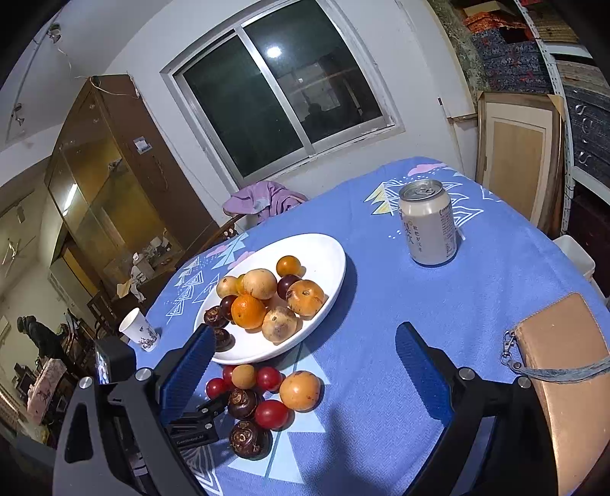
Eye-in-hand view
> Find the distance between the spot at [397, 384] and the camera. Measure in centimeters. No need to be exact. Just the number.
17
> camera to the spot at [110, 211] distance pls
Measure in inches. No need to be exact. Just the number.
47
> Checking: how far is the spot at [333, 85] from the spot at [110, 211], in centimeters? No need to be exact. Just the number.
170
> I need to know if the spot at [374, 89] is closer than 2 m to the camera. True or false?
true
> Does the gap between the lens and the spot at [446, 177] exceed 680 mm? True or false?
false
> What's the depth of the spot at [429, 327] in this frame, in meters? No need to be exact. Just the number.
0.20
